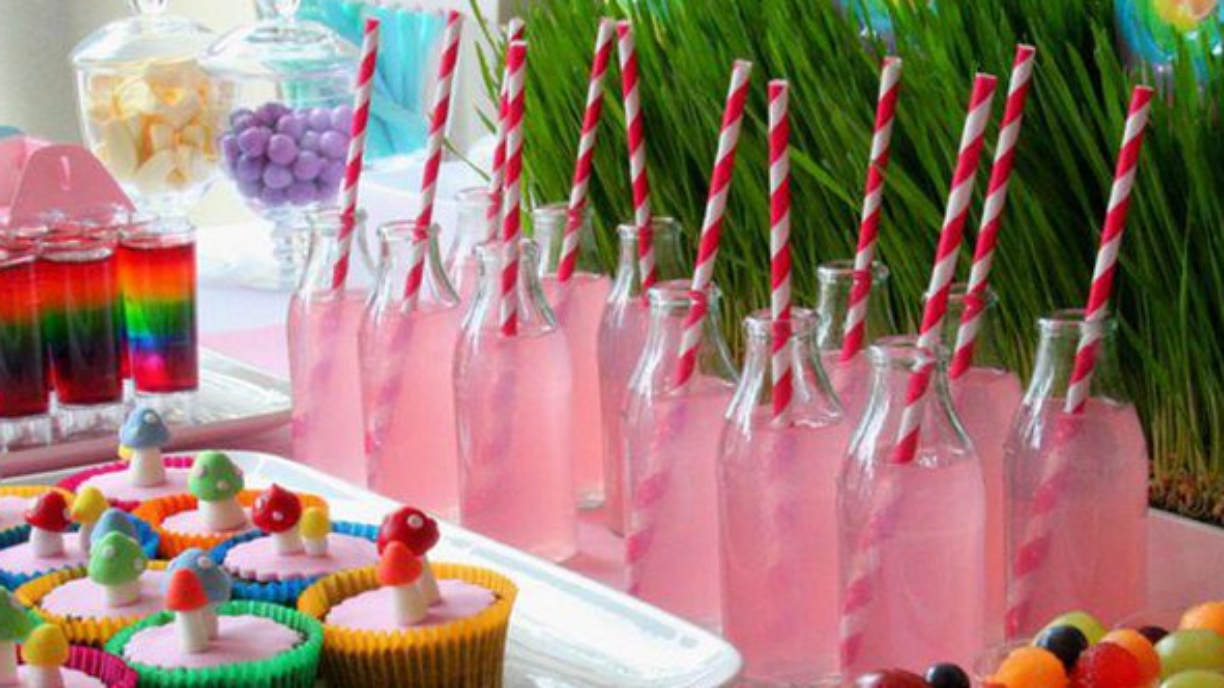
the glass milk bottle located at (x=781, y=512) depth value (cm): 121
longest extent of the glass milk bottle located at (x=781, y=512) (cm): 13
